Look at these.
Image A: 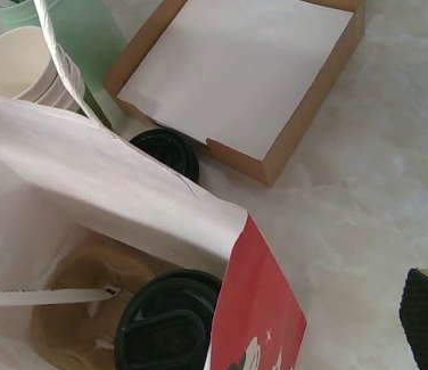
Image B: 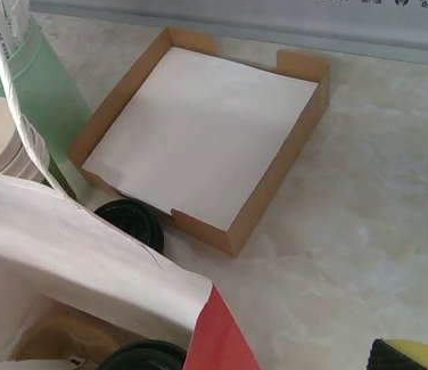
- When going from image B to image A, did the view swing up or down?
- down
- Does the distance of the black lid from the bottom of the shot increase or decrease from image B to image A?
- increase
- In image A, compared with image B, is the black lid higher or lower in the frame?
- higher
